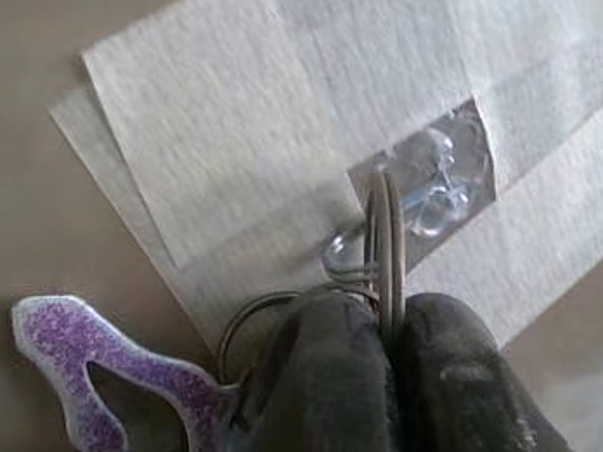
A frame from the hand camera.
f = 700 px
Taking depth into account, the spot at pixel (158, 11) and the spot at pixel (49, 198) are 2.8 cm apart.
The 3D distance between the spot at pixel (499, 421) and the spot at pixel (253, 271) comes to 5.4 cm.
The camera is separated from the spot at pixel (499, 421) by 6.3 cm.
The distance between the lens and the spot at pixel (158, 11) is 9.0 cm.
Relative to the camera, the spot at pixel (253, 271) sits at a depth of 10.9 cm.
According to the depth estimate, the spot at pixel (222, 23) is 9.4 cm from the camera.
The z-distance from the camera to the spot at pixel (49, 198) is 9.2 cm.
